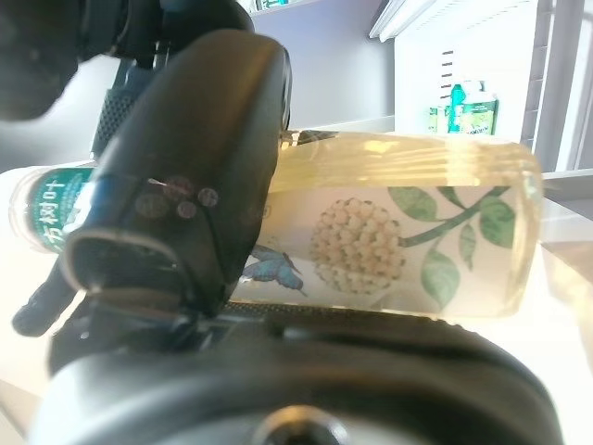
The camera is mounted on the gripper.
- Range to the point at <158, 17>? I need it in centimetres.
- 15.3cm
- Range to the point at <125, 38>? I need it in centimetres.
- 14.4cm
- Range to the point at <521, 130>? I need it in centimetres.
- 31.3cm
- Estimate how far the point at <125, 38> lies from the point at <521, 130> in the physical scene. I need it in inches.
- 15.3in
